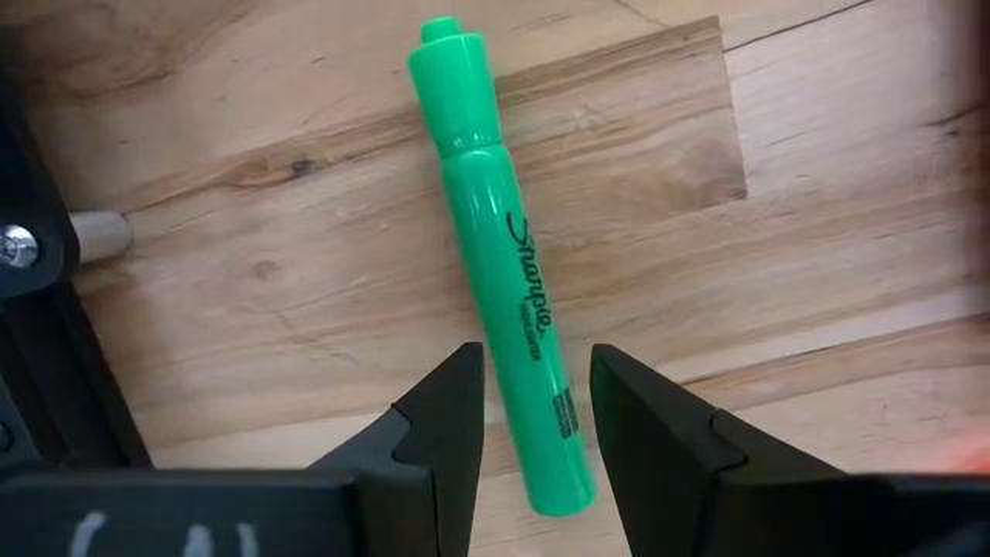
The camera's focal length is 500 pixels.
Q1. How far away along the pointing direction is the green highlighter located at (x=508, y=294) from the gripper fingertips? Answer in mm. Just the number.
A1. 8

